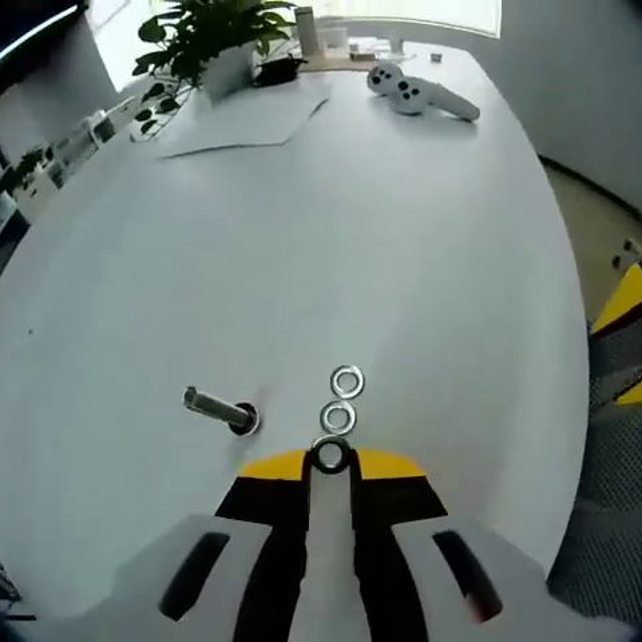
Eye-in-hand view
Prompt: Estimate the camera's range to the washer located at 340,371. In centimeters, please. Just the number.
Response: 16.1

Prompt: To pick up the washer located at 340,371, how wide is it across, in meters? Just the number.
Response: 0.019

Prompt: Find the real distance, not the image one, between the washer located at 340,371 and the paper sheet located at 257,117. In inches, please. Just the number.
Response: 16.9

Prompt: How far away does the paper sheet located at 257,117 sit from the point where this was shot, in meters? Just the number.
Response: 0.358

